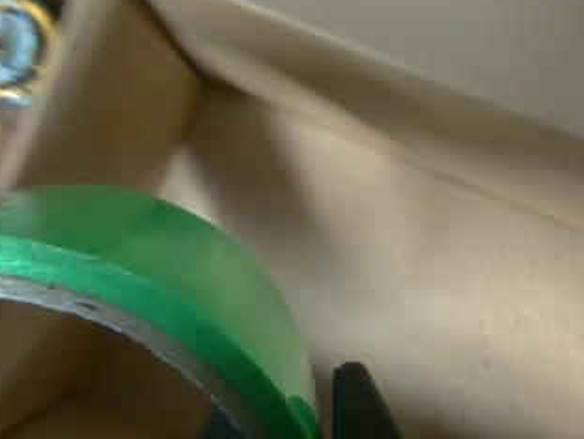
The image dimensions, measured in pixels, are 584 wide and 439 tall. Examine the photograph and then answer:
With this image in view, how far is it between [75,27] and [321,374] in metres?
0.148

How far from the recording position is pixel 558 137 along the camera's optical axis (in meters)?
0.128

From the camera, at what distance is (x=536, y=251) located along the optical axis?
0.718ft

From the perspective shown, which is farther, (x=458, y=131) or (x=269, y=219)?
(x=269, y=219)

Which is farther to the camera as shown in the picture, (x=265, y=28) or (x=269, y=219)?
(x=269, y=219)

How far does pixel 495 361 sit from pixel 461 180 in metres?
0.067

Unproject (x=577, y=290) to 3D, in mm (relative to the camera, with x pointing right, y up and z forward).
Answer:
(104, -26, 218)

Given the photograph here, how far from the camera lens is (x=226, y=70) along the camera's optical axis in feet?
0.639

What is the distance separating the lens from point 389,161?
0.735 ft

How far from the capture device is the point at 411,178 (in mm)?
223

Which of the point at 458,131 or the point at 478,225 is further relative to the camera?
the point at 478,225

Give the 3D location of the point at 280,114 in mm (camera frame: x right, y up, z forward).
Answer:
(-4, 40, 228)

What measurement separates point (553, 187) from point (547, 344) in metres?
0.074

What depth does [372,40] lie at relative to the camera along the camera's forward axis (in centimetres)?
13.1

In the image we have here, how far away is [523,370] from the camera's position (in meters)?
0.219

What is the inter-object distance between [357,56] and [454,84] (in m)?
0.022

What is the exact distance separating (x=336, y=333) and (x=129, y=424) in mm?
83

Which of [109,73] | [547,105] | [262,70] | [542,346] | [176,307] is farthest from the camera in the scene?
[542,346]

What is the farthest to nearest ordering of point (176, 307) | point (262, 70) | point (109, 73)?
point (262, 70), point (109, 73), point (176, 307)

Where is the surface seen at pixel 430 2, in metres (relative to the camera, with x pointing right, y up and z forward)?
(0.035, 0.054, 0.148)

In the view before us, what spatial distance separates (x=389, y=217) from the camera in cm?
22.4

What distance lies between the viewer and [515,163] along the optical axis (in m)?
0.160

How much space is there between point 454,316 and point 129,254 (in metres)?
0.172
